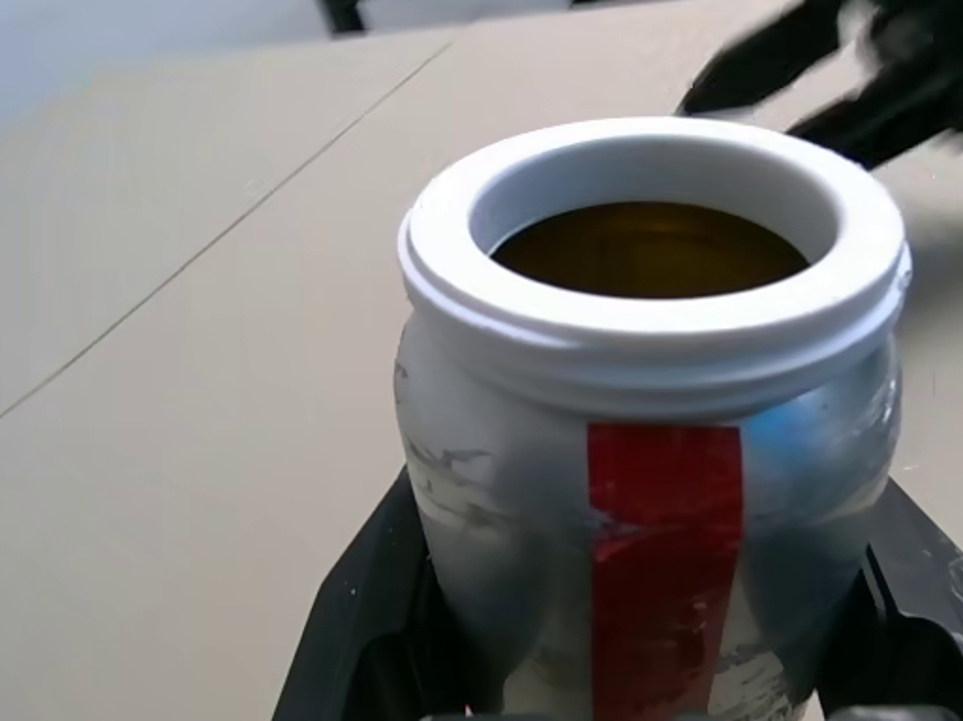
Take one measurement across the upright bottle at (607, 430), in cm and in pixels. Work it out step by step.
True size: about 5.0 cm
Opposite edges: (399, 422), (894, 441)
Size in the image = sqrt((894 - 399)^2 + (441 - 422)^2) = 495 px
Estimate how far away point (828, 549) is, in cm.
7.3
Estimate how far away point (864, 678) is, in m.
0.084
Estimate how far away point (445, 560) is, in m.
0.080
